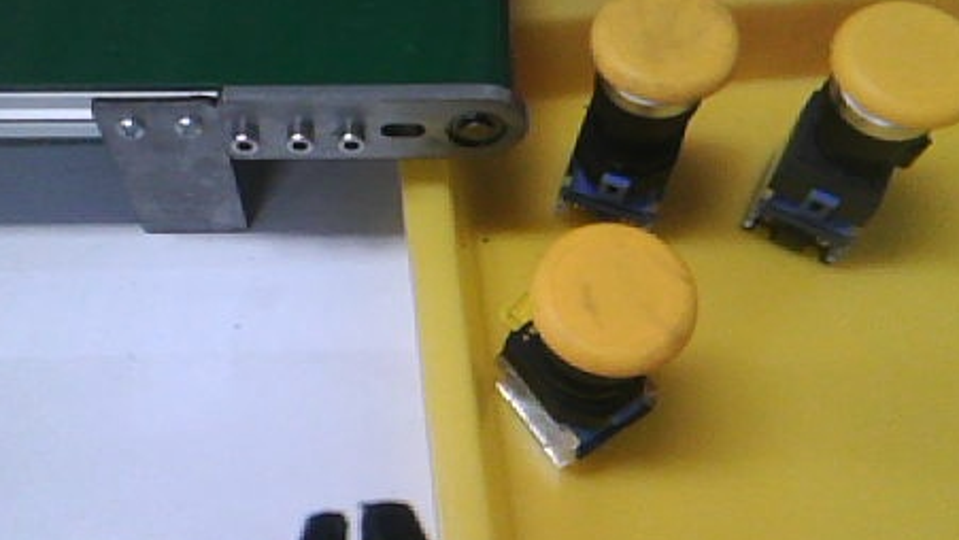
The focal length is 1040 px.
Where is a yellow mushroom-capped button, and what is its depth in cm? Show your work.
Position in the image: (615, 296)
Opposite edges: (534, 274), (692, 327)
Size in the image = √((692 − 534)² + (327 − 274)²) = 167 px
Physical size ≈ 3.7 cm
Depth = focal length × physical size / size in the image = 1040 × 3.7 / 167 = 23.0 cm
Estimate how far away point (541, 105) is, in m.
0.350
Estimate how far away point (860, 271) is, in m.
0.321
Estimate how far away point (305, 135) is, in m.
0.279
